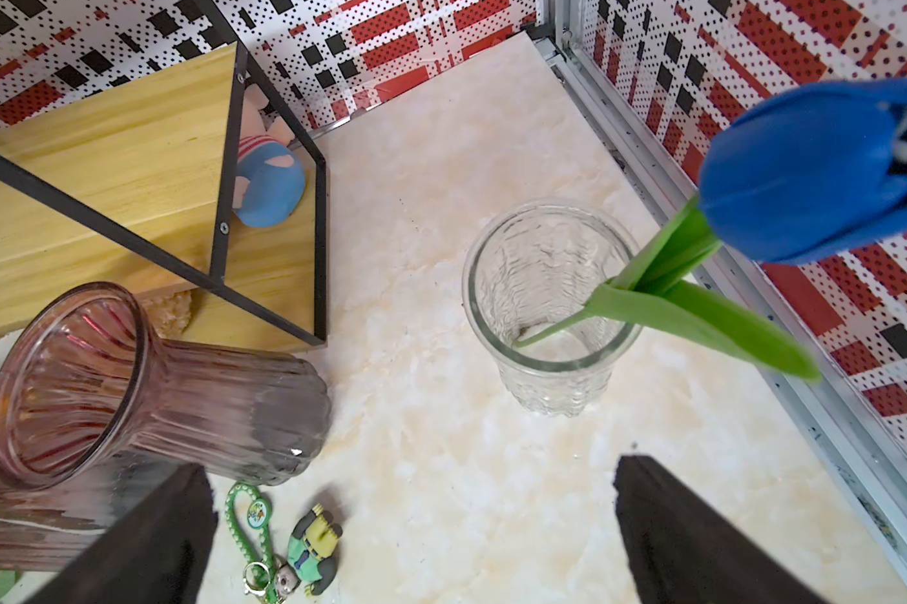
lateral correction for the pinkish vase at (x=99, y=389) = left
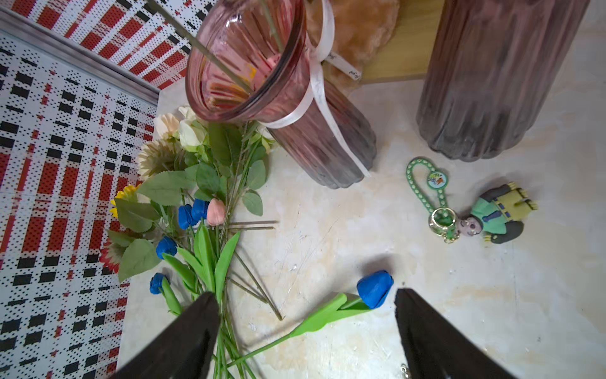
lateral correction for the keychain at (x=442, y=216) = right
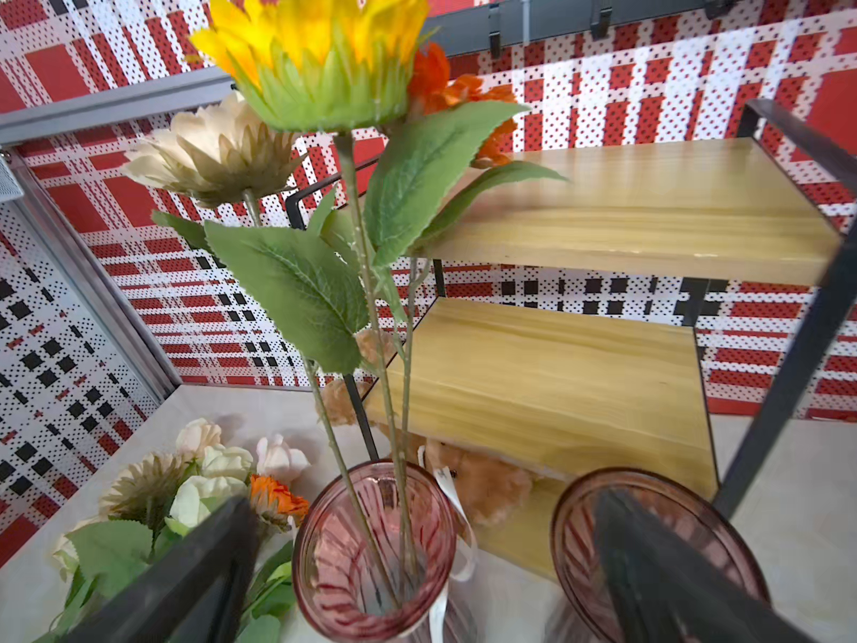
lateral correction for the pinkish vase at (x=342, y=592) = left
